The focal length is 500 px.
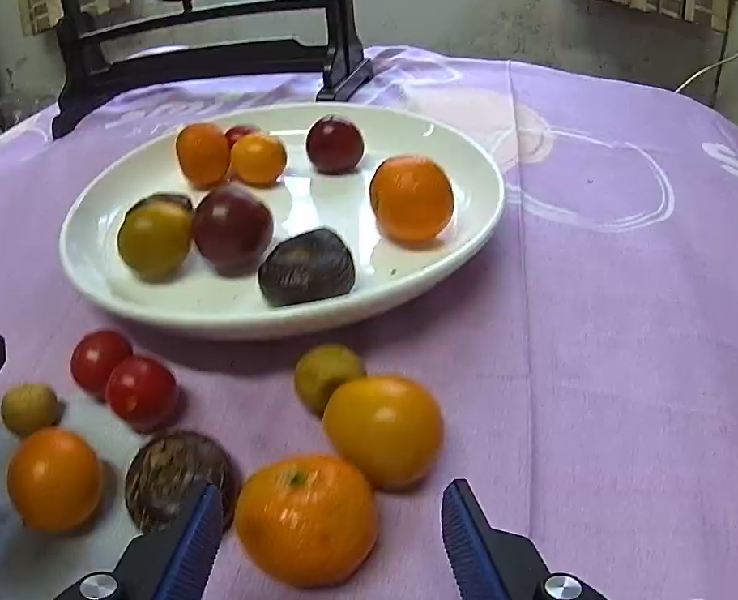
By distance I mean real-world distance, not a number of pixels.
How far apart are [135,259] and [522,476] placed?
20.5cm

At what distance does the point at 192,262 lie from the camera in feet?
0.846

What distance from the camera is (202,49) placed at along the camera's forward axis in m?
0.487

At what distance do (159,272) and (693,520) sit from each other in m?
0.264

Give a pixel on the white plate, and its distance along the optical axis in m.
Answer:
[411, 291], 0.200 m

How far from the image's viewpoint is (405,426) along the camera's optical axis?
152 mm

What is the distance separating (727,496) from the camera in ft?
0.482

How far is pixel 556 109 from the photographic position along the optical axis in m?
0.415

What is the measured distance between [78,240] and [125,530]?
0.558 feet

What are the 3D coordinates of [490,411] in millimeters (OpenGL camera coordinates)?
(48, -43, -188)

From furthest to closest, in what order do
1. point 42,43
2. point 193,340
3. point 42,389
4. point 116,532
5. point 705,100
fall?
point 42,43, point 705,100, point 193,340, point 42,389, point 116,532

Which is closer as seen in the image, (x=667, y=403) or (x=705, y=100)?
(x=667, y=403)

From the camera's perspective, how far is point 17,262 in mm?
286

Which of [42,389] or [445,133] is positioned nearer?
[42,389]

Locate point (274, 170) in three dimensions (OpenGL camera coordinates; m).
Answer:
(-0.060, 0.085, -0.313)

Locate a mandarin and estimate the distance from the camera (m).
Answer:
[306, 520], 0.128 m

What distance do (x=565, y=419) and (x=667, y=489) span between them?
0.051 meters

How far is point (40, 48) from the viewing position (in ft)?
3.755

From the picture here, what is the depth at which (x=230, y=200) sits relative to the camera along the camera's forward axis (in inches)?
9.26
